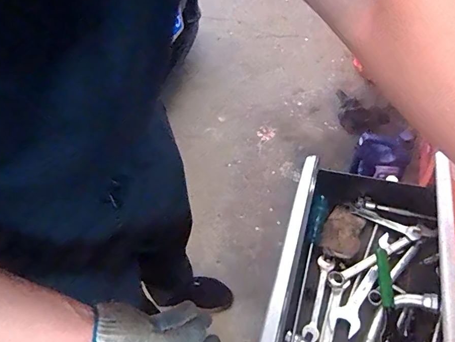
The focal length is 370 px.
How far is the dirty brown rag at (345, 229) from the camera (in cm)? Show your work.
Edges: (346, 207), (333, 257)
Real size parallel to the image plane ≈ 9.4 cm
Size in the image = √((346 - 333)² + (257 - 207)²) = 52 px
Depth = focal length × real size / size in the image = 370 × 9.4 / 52 = 66.9 cm
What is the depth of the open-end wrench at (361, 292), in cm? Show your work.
Edges: (387, 233), (347, 323)
Real size parallel to the image plane ≈ 16.6 cm
Size in the image = √((387 - 347)² + (323 - 233)²) = 98 px
Depth = focal length × real size / size in the image = 370 × 16.6 / 98 = 62.7 cm
